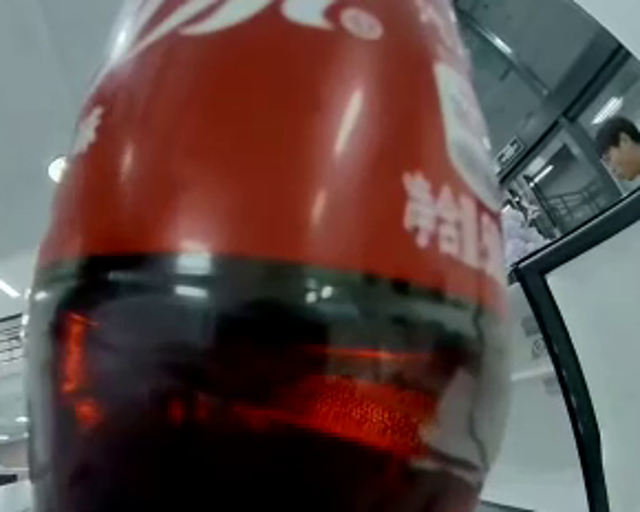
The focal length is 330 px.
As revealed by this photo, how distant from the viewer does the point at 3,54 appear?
2.779 metres

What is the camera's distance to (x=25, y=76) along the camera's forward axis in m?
3.135

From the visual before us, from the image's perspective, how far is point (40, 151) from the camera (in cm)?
386.4

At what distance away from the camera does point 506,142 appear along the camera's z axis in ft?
12.403

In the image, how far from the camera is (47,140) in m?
3.827

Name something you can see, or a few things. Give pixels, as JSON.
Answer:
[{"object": "bottle", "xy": [272, 312]}]

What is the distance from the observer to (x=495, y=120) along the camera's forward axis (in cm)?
385.6

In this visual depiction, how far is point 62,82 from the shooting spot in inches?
137.92

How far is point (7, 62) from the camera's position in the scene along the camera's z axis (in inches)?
113.34
